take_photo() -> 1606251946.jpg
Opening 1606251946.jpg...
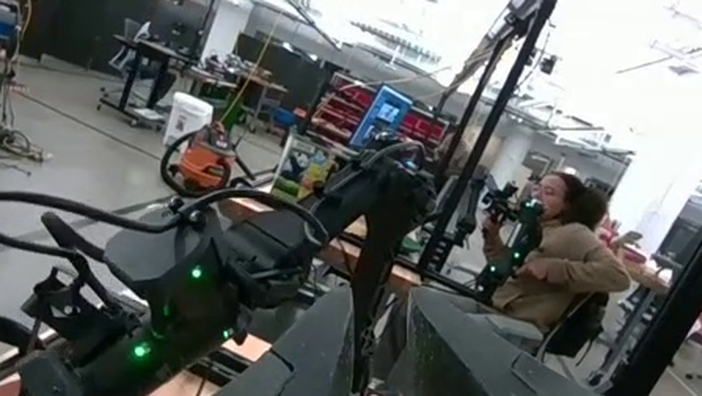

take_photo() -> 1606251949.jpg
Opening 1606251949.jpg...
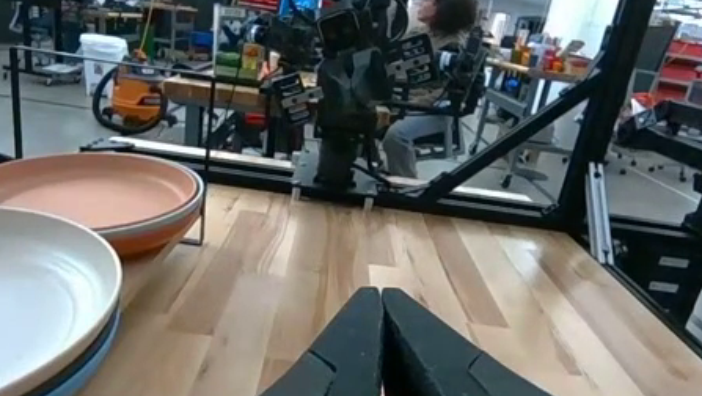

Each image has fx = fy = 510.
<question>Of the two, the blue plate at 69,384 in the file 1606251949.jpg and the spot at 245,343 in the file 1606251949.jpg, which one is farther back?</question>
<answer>spot at 245,343 in the file 1606251949.jpg</answer>
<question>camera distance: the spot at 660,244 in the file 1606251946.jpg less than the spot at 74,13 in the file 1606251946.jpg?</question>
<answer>Yes</answer>
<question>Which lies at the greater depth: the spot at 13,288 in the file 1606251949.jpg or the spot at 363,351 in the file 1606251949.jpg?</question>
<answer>spot at 13,288 in the file 1606251949.jpg</answer>
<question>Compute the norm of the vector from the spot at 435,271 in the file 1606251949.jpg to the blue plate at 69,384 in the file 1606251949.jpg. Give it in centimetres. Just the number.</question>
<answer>43</answer>
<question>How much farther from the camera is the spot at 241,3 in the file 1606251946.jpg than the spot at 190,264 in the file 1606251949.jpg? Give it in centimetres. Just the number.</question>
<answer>509</answer>
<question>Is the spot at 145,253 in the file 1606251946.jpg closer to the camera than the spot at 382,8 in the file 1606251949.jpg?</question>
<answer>Yes</answer>
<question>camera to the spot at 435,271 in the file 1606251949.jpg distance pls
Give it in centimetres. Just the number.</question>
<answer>59</answer>
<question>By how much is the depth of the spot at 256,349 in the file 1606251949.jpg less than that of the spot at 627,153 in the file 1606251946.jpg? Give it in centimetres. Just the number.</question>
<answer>458</answer>
